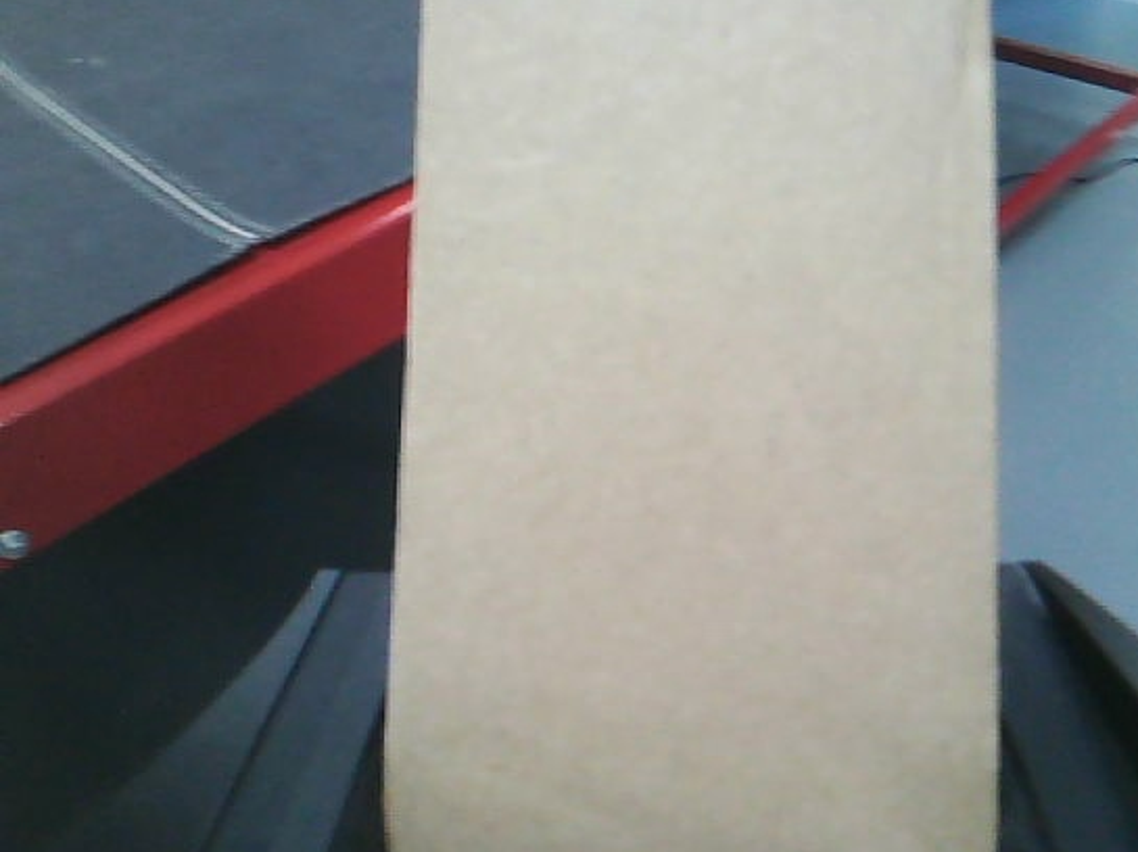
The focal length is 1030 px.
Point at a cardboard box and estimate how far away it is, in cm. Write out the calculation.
Position in the image: (700, 412)
Edges: (406, 388), (994, 388)
Apparent span = 994 - 406 = 588 px
Real span ≈ 4.8 cm
Distance from the camera = focal length * real span / apparent span = 1030 * 4.8 / 588 = 8.4 cm
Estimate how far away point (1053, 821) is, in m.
0.075
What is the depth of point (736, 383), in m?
0.083
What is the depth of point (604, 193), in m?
0.084
